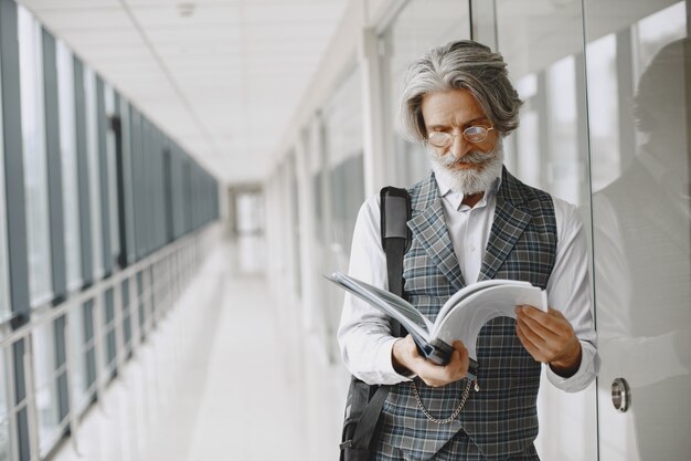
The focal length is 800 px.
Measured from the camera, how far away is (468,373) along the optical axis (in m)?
1.16

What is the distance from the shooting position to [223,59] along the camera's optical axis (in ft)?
17.7

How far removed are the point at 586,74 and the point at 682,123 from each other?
302 millimetres

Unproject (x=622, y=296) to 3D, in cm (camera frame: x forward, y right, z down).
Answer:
(145, 50, 12)

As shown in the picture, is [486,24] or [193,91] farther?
[193,91]

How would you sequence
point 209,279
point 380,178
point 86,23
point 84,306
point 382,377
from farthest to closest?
1. point 209,279
2. point 84,306
3. point 86,23
4. point 380,178
5. point 382,377

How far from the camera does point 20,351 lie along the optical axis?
3.68 meters

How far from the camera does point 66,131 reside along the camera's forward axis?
5.18m

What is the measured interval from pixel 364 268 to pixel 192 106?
677cm

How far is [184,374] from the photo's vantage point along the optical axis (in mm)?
5426

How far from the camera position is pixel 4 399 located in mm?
3801

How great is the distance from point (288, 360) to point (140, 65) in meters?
2.34

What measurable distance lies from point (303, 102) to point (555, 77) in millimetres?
5882

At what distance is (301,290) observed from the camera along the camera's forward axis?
8.55 metres

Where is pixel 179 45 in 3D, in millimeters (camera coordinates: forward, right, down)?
(4867, -1008, -1119)

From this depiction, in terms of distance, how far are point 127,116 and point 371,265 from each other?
6.67 meters

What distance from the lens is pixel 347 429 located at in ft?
4.19

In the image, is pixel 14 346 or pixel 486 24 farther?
pixel 14 346

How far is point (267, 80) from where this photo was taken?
635 centimetres

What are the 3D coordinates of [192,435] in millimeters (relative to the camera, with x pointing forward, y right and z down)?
(4000, -763, 1019)

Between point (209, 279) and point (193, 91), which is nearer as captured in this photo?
point (193, 91)

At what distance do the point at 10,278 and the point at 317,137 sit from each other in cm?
308

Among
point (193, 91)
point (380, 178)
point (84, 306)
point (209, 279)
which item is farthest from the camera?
point (209, 279)
